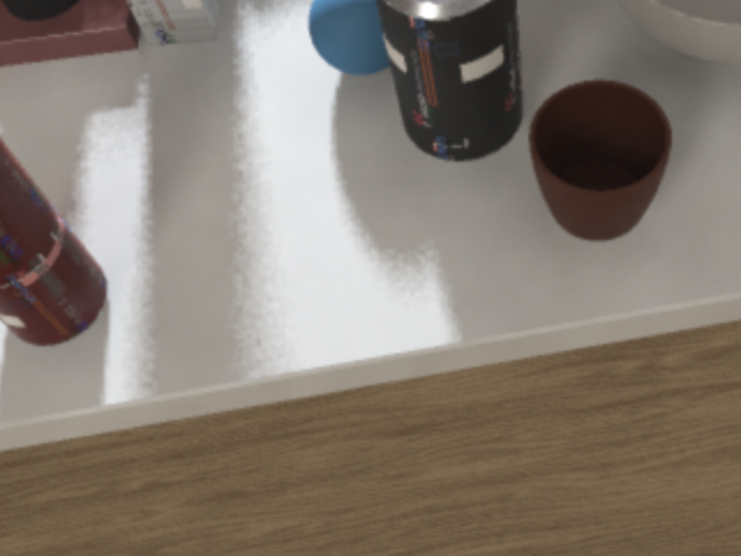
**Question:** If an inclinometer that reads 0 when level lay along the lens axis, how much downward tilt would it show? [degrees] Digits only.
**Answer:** 61

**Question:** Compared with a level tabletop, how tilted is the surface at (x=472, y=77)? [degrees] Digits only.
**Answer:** 90

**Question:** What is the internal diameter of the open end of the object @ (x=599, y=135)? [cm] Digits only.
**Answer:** 6

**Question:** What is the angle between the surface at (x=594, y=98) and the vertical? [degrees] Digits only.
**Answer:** 4

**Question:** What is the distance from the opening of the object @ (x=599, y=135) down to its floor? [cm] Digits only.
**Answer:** 5

